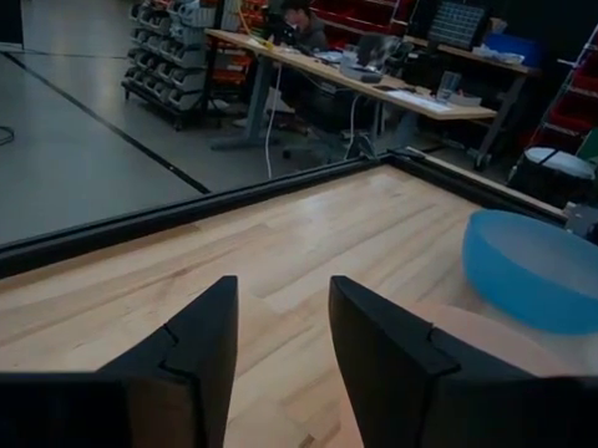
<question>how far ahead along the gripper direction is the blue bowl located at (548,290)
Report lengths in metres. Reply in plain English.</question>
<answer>Counting only the direction the gripper points, the blue bowl located at (548,290) is ahead of the jaw tips by 0.210 metres.</answer>
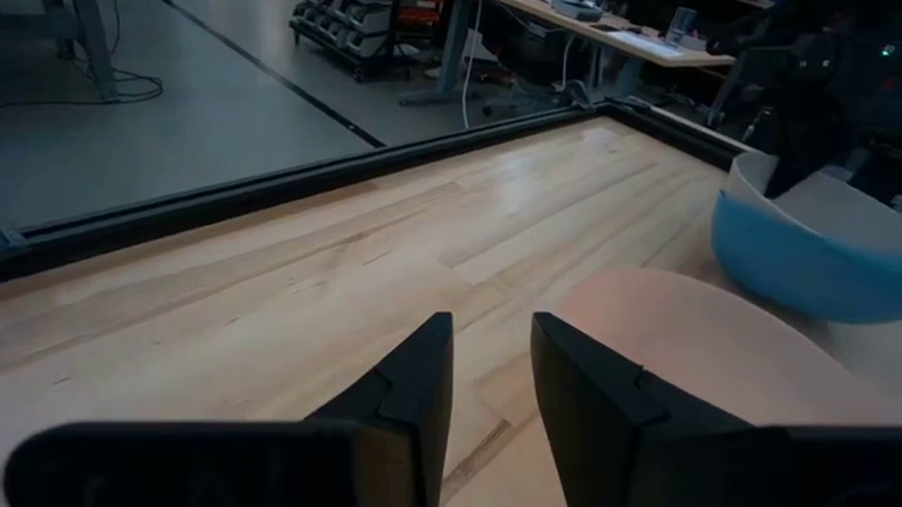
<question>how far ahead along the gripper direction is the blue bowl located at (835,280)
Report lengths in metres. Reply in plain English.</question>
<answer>Counting only the direction the gripper points, the blue bowl located at (835,280) is ahead of the jaw tips by 0.186 metres.</answer>
